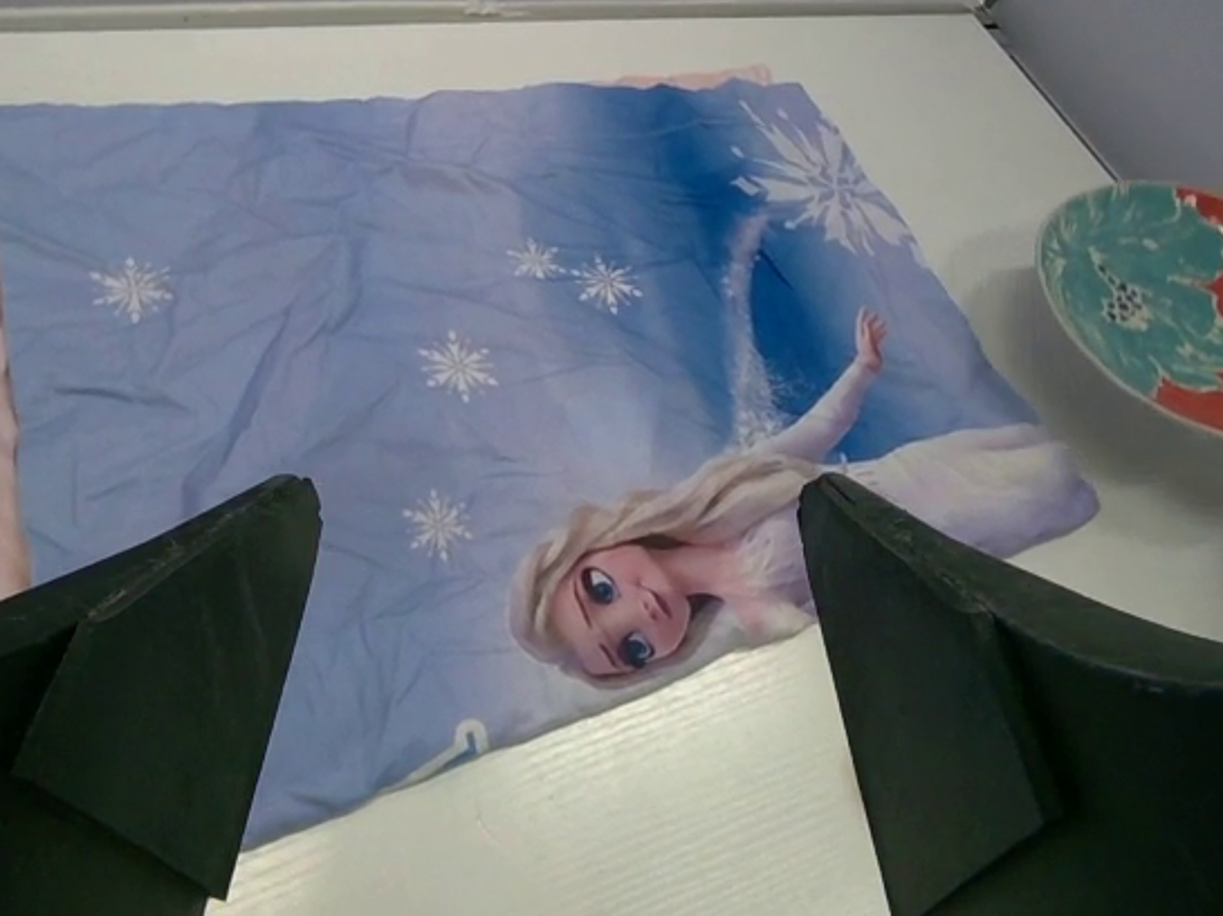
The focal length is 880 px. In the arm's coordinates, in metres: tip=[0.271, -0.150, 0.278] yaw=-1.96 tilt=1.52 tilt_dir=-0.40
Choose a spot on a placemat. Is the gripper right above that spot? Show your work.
Placemat: pixel (454, 333)
Going straight down, the gripper lands at: (423, 800)
Gap right in the image ~ -0.009 m (as if seen from straight overhead; perspective puts the point's pixel right of the landing spot)
Gap up in the image ~ 0.231 m
Image right, in the arm's axes = (cos(yaw), sin(yaw)) = (cos(-1.96), sin(-1.96)) = (-0.379, -0.925)
Image up, in the arm's axes = (-sin(yaw), cos(yaw)) = (0.925, -0.379)
Move = gap right * image right + gap up * image up = -0.009 * (-0.379, -0.925) + 0.231 * (0.925, -0.379) = (0.217, -0.079) m
Goal = tip + move = (0.271, -0.150) + (0.217, -0.079) = (0.488, -0.229) m
Distance to move = sqrt(0.217**2 + (-0.079)**2) = 0.231 m
Lined up (within 0.02 m)? 0.231 >= 0.02, so no
